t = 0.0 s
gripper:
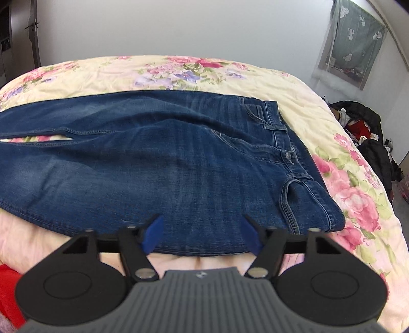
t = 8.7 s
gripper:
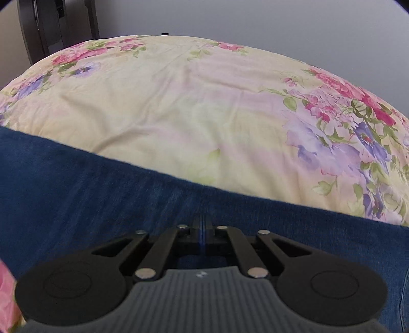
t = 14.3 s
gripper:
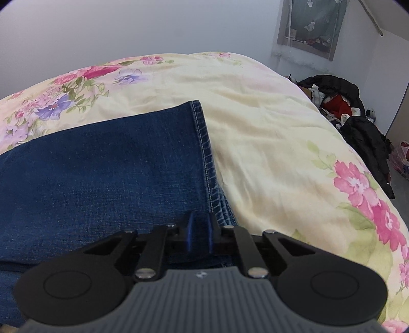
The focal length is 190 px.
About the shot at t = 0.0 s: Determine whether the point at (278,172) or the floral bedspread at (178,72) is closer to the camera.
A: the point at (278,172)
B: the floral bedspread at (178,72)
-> A
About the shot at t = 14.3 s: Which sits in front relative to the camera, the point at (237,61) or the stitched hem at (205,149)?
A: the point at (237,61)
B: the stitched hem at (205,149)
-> B
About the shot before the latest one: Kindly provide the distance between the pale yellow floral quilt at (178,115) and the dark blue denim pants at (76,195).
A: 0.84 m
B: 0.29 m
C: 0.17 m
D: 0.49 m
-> C
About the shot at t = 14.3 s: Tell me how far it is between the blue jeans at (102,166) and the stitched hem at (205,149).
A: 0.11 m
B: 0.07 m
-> A
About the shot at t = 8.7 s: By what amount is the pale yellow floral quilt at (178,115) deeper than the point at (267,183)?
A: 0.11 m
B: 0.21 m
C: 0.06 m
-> C
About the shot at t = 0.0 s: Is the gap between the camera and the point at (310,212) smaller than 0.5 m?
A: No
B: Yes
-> B
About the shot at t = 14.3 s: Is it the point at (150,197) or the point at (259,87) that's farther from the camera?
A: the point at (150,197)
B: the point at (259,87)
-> B
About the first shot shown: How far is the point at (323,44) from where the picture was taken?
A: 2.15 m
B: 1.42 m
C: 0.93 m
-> B
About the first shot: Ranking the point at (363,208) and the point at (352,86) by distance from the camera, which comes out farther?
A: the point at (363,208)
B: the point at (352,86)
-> B
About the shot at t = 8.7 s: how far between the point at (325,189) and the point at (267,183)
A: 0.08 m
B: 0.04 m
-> A
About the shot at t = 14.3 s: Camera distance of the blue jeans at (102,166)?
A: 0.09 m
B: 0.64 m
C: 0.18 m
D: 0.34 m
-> C
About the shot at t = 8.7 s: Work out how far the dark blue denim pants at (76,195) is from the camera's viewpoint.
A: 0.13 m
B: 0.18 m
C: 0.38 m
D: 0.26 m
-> B
